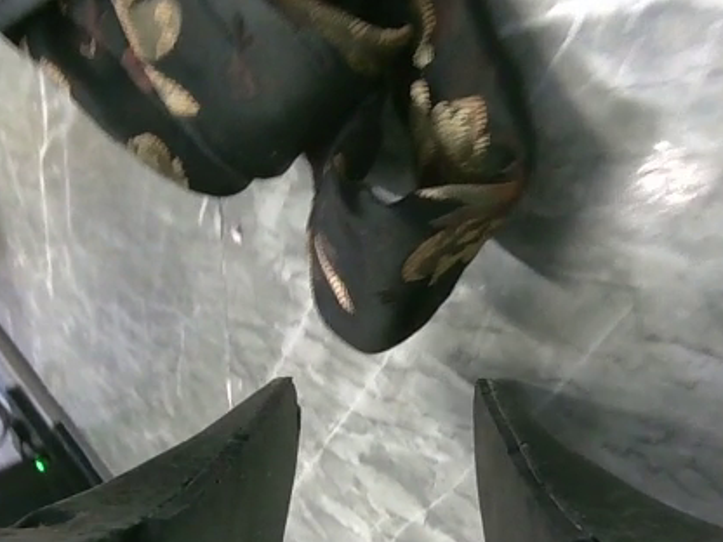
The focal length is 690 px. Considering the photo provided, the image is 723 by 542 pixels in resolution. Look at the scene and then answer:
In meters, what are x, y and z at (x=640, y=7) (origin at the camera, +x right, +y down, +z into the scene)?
(0.041, -0.039, 0.099)

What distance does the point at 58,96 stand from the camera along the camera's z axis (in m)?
0.296

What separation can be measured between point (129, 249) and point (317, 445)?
0.126 metres

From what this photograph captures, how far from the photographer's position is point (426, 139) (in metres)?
0.116

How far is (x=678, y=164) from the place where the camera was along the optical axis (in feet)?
0.332

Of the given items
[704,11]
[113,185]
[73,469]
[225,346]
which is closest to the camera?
[704,11]

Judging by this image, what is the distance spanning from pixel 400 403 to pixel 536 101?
0.288 feet

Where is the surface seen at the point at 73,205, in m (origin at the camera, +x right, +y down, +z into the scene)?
(-0.132, -0.030, 0.326)

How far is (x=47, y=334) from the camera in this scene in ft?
1.487

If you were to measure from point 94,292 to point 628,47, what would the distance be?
0.991ft

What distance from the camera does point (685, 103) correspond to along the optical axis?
9.8cm

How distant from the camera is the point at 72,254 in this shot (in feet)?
1.160

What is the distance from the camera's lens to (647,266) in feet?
0.361

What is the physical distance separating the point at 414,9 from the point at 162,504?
8.8 centimetres

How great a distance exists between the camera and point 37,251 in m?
0.403

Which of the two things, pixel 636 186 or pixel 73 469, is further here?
pixel 73 469

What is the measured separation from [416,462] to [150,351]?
0.172m

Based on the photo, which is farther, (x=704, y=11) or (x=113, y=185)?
(x=113, y=185)

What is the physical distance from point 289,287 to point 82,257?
0.184 m

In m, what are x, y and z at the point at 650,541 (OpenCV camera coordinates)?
(0.028, 0.026, 0.063)

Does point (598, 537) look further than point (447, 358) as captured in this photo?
No

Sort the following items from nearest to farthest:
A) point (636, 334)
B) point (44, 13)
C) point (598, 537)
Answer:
point (598, 537), point (636, 334), point (44, 13)

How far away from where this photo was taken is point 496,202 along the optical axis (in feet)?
0.338
